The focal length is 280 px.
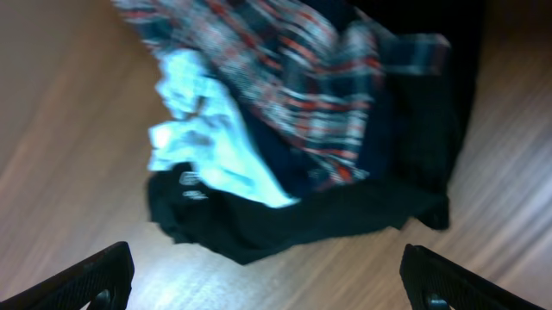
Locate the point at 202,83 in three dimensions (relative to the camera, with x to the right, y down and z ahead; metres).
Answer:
(-0.063, -0.063, 0.249)

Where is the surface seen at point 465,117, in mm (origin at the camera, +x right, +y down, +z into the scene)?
(197, -38, 284)

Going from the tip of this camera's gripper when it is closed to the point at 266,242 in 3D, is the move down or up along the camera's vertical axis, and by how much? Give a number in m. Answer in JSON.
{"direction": "down", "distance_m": 0.053}

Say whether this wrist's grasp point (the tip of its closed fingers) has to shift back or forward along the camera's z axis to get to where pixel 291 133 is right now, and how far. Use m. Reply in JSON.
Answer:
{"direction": "forward", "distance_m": 0.112}

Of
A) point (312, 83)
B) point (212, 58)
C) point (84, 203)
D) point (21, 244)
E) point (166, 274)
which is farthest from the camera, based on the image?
point (21, 244)

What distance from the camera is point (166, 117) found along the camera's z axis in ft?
1.29

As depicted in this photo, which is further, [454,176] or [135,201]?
[135,201]

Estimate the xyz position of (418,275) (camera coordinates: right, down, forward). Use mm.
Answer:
(45, 38, 85)

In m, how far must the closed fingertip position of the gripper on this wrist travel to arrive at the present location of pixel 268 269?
0.28

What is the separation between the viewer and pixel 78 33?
0.44 meters

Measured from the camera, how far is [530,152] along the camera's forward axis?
273mm

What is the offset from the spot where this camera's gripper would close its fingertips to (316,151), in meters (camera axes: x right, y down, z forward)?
(0.031, -0.037, 0.110)

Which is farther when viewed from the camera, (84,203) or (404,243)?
(84,203)

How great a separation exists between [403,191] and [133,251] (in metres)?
0.38

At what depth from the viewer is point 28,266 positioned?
1.541ft

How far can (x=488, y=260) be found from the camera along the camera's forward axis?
28.3 centimetres

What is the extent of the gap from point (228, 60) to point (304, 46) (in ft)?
0.20

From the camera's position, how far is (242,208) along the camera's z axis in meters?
0.27

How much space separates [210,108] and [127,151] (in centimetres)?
23.2

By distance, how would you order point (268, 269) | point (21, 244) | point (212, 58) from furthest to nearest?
1. point (21, 244)
2. point (268, 269)
3. point (212, 58)

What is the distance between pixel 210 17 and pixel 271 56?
6.8cm

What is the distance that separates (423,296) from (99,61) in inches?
19.87

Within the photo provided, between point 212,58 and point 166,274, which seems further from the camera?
point 166,274

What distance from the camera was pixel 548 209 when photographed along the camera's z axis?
0.883 feet

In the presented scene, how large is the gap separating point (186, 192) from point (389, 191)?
183mm

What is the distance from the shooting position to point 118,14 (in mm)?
422

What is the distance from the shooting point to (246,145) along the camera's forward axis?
22.3cm
